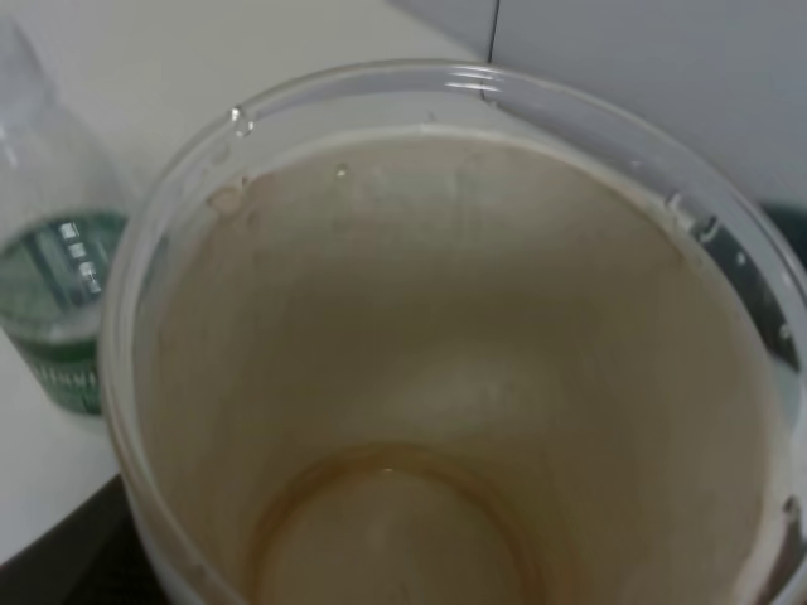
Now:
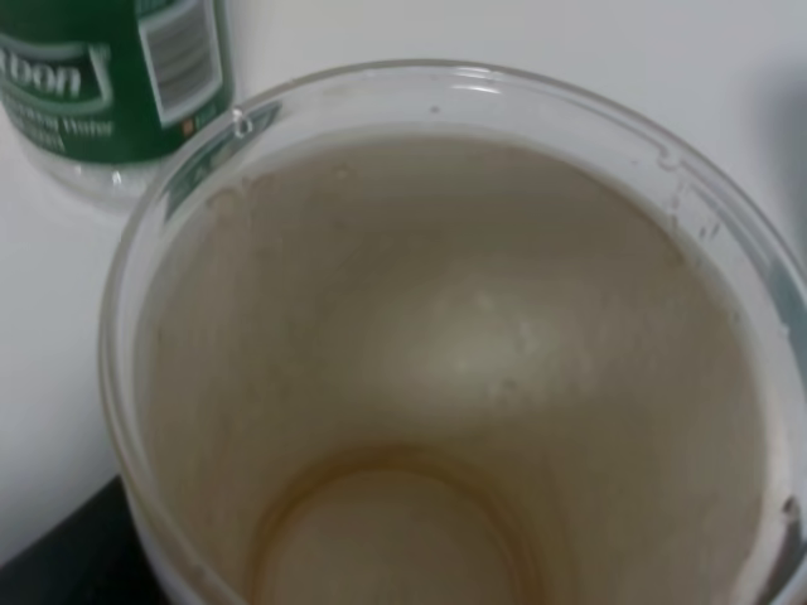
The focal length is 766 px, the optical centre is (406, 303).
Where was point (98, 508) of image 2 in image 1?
on the gripper
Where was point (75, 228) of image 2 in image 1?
[83, 465]
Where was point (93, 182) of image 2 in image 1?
[93, 431]
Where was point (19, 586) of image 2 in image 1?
on the gripper
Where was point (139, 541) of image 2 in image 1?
on the gripper
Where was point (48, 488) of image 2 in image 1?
out of view
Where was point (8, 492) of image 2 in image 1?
out of view
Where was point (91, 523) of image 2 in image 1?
on the gripper
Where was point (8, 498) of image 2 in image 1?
out of view
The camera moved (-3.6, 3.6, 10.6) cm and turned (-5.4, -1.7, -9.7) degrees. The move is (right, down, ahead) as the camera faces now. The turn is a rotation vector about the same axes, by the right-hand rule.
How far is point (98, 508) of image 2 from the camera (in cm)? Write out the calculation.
Match in image 1: it moves with the camera, so can't triangulate
Depth by eye ≈ 9.2 cm
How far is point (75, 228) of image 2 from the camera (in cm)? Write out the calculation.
Match in image 1: (83, 465)
Lens distortion: small
Corrected for the turn = (83, 465) rotated by (5.4, 1.7, 9.7) degrees = (97, 337)
Disparity in y = 337 − 228 = 109 px
Pixels from centre = 337 − 303 = 34 px
Depth = (focal length × move down − pixels from centre × move ahead) / disparity = (766 × 3.6 − 34 × 10.6) / 109 = (2757.6 − 360.4) / 109 = 2397.2 / 109 = 22.0 cm
